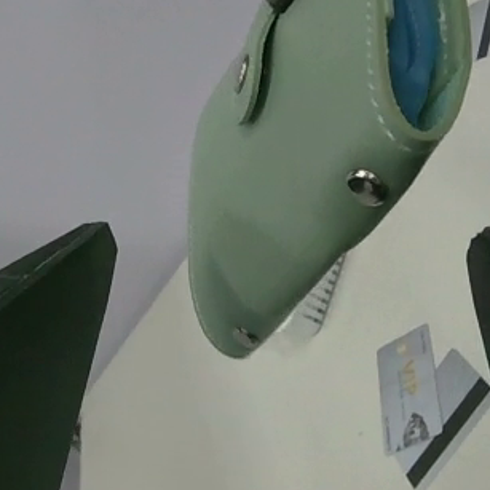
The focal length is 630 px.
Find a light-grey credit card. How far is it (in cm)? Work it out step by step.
Pixel: (410, 407)
Opposite edges: (400, 337), (414, 443)
Apparent span = √((414 − 400)² + (443 − 337)²) = 107 px
True span ≈ 8.0 cm
Depth = focal length × true span / apparent span = 630 × 8.0 / 107 = 47.1 cm
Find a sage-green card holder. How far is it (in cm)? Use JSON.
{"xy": [308, 147], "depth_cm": 11.7}
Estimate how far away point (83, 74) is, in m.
0.798
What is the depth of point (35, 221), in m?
0.851
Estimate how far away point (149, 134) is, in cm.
85.1
